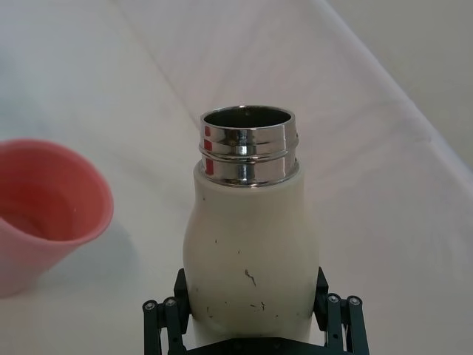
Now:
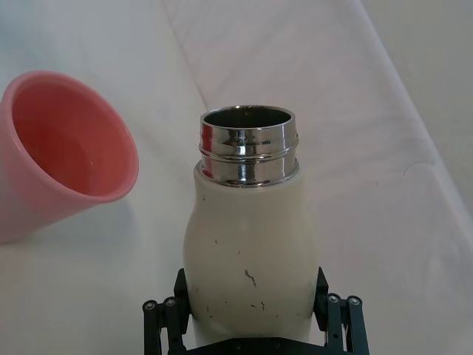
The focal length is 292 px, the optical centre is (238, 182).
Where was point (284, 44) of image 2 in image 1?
[261, 53]
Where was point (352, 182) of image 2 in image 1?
[353, 174]
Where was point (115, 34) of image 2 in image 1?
[97, 79]
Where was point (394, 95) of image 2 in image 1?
[377, 79]
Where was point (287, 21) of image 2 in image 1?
[259, 31]
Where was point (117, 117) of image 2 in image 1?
[87, 162]
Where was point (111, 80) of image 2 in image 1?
[97, 122]
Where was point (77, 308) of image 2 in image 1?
[85, 346]
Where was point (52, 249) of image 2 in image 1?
[54, 293]
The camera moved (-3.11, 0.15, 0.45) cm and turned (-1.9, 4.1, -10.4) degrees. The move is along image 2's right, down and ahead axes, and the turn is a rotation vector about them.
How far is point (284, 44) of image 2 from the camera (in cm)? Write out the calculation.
In image 1: (261, 53)
Lens distortion: small
Without the rotation = (261, 53) rotated by (1.9, -4.1, 10.4) degrees = (264, 47)
Shift in x = 264 - 284 = -20 px
Pixels from centre = 264 - 238 = 26 px
Depth = (focal length * move right - pixels from centre * move ahead) / shift = (292 * (-3.11) - 26 * 0.45) / (-20) = (-908.12 - 11.7) / (-20) = -919.82 / (-20) = 46.0 cm
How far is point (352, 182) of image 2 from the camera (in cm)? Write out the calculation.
In image 1: (353, 174)
Lens distortion: small
Without the rotation = (353, 174) rotated by (1.9, -4.1, 10.4) degrees = (330, 183)
Shift in x = 330 - 352 = -22 px
Pixels from centre = 330 - 238 = 92 px
Depth = (focal length * move right - pixels from centre * move ahead) / shift = (292 * (-3.11) - 92 * 0.45) / (-22) = (-908.12 - 41.4) / (-22) = -949.52 / (-22) = 43.2 cm
